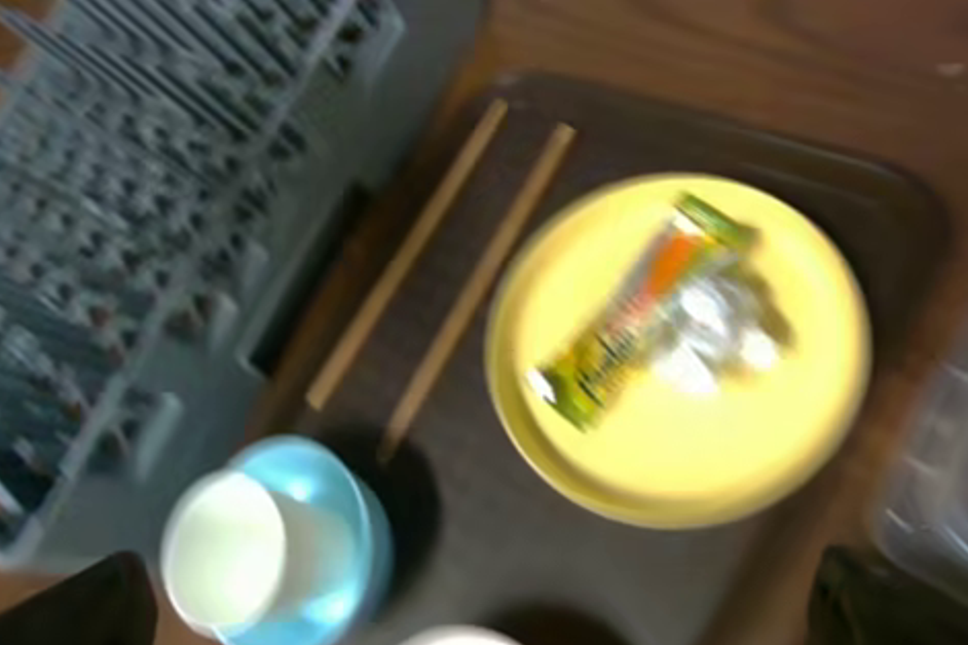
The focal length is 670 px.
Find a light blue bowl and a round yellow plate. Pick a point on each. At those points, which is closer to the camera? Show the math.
Light blue bowl: at (294, 467), depth ≈ 39.4 cm
Round yellow plate: at (687, 461), depth ≈ 33.8 cm
Comparison: 33.8 < 39.4
Closer: round yellow plate
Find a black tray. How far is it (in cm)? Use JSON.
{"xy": [601, 590], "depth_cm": 33.8}
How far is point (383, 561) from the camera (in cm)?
36.8
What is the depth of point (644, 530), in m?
0.338
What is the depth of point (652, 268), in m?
0.364
